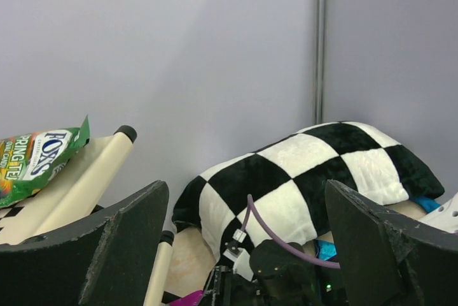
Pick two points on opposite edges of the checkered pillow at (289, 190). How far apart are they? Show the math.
Real size ≈ 67.3 cm
Edge pixels: (178, 229), (408, 150)
Size in pixels = √((408 − 178)² + (229 − 150)²) = 243 px
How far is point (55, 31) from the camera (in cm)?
48.7
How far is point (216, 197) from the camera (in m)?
0.63
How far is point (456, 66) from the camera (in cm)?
64.6
